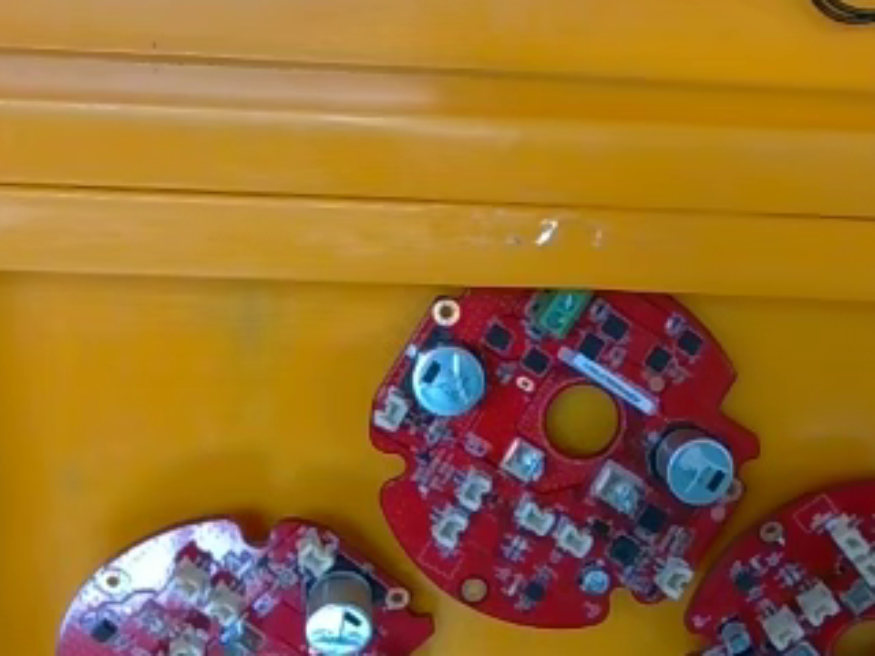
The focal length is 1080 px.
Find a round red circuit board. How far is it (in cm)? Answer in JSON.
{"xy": [485, 496], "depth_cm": 26.2}
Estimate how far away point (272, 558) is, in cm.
26.5
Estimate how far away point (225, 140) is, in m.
0.183
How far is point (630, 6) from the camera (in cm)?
24.1
